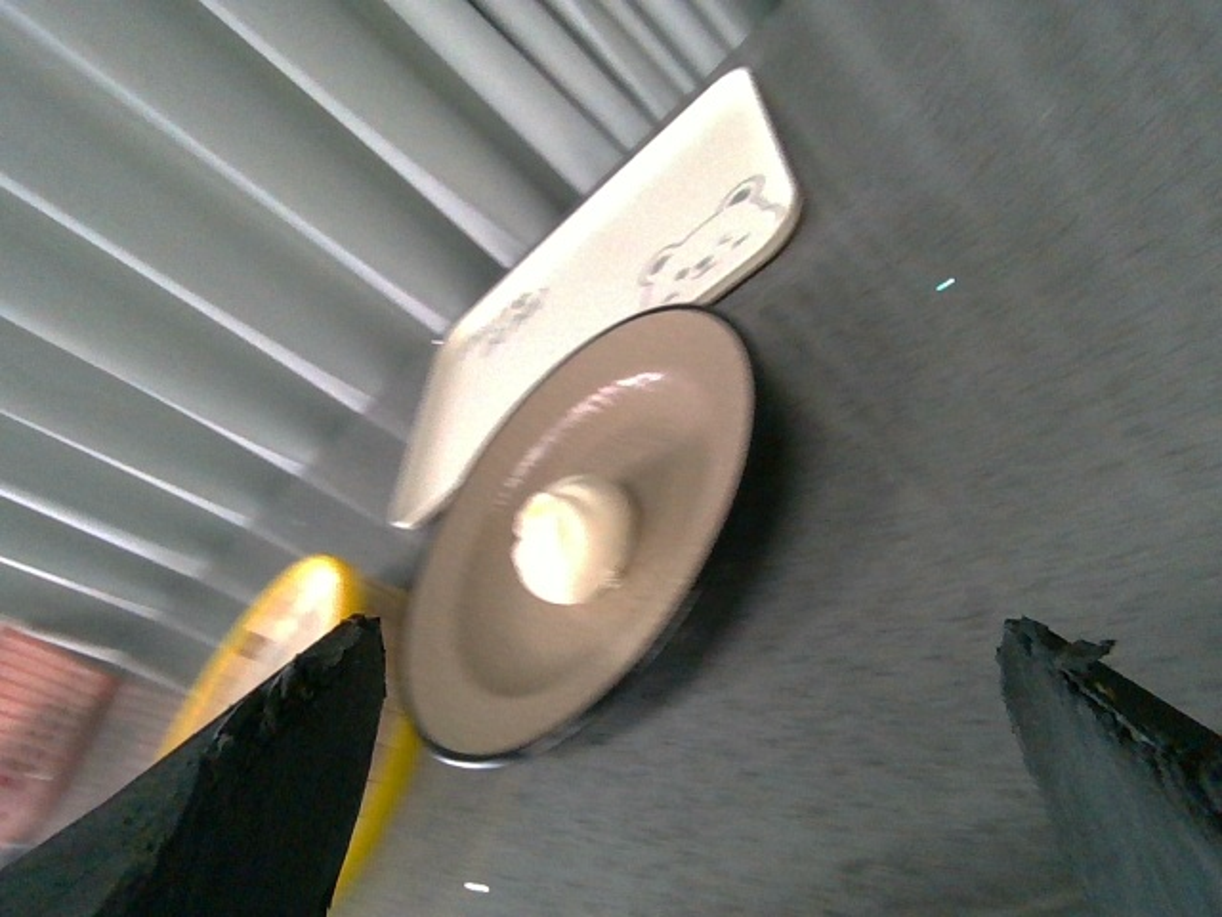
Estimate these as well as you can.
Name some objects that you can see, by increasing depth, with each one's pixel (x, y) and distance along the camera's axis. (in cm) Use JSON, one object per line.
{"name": "white round object", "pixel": [573, 535], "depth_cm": 31.4}
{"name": "brown plate", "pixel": [659, 405], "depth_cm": 36.7}
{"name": "yellow bowl", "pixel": [314, 595], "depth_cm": 50.5}
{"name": "white cutting board", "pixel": [703, 205], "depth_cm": 52.5}

